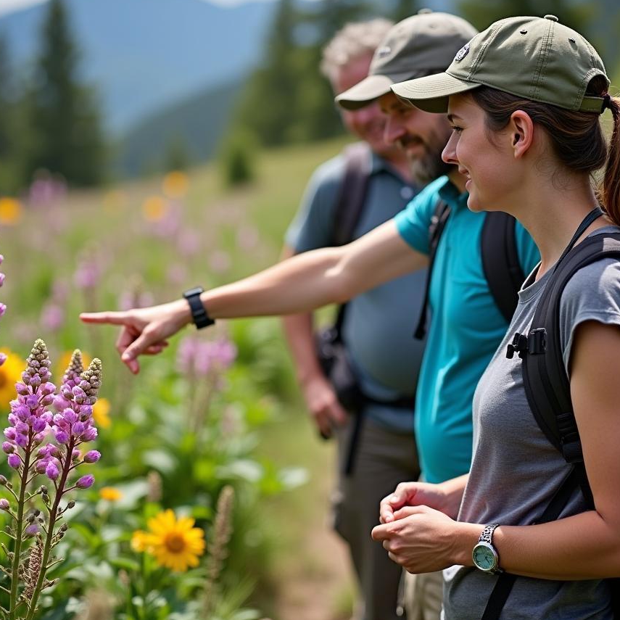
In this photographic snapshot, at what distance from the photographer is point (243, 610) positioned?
164 inches

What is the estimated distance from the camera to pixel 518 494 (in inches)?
74.5

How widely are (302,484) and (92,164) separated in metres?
52.0

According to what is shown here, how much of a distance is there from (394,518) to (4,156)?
2504 inches

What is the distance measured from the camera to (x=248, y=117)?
187ft

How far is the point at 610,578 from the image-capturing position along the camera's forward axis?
1933 millimetres

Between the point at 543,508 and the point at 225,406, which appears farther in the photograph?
the point at 225,406

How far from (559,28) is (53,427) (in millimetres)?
1536

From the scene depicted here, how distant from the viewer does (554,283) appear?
178 cm

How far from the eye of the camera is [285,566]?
547 centimetres

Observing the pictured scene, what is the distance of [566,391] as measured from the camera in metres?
1.70

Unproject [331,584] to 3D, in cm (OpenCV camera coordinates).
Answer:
(15, 187, 544)

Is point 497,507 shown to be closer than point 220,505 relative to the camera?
Yes

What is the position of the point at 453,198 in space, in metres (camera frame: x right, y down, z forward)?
(0.47, -0.36, 2.62)

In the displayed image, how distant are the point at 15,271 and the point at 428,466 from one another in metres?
7.65

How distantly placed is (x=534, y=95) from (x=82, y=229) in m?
12.1

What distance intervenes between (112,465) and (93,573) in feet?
5.94

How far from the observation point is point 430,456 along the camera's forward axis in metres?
2.60

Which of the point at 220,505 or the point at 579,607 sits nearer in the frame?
the point at 579,607

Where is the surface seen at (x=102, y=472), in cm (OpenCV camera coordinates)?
(-101, 79, 388)

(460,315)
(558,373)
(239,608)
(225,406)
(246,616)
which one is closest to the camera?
(558,373)

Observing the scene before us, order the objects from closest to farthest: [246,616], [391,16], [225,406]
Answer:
[246,616]
[225,406]
[391,16]

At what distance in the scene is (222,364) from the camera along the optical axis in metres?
4.81
